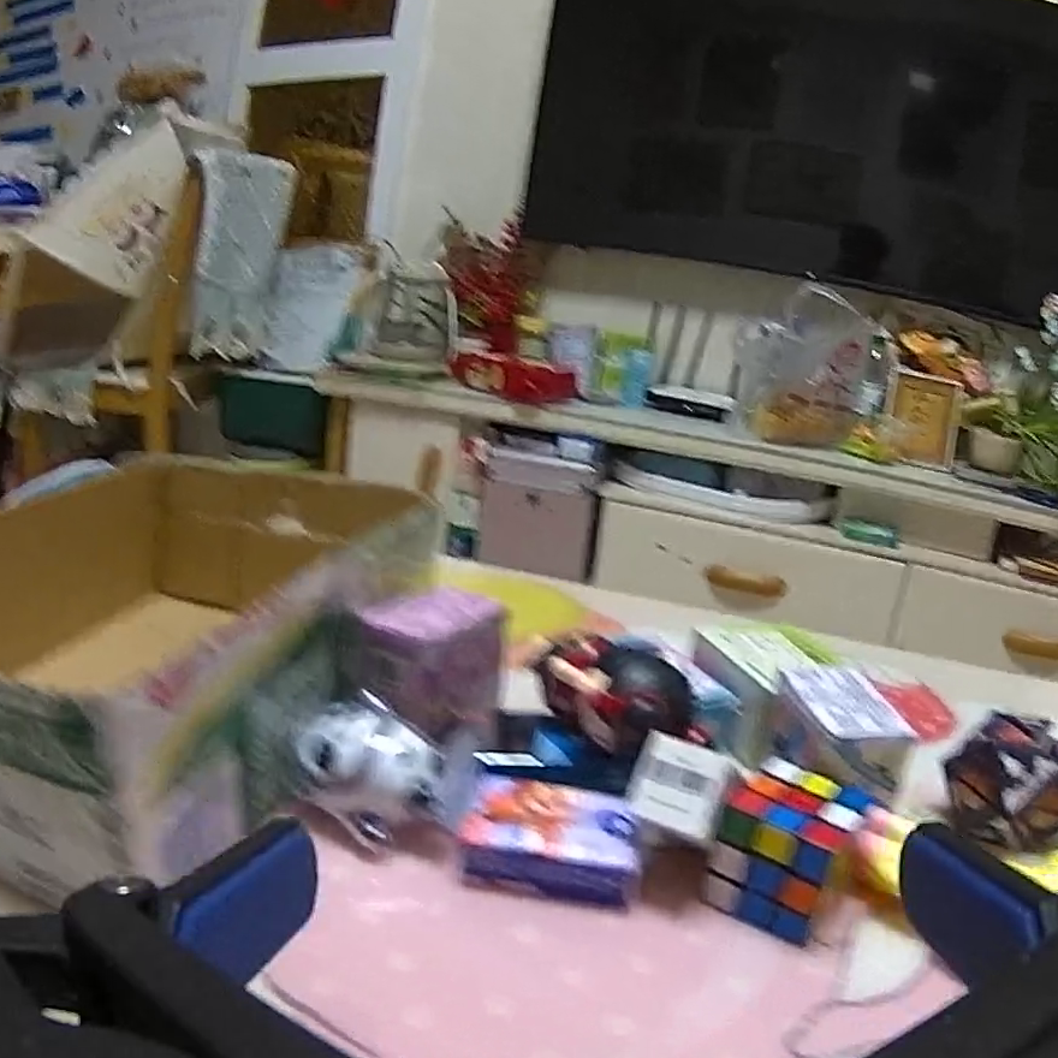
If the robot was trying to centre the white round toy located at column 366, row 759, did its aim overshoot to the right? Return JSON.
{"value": "yes"}

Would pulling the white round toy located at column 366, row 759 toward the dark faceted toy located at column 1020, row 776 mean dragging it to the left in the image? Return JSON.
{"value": "no"}

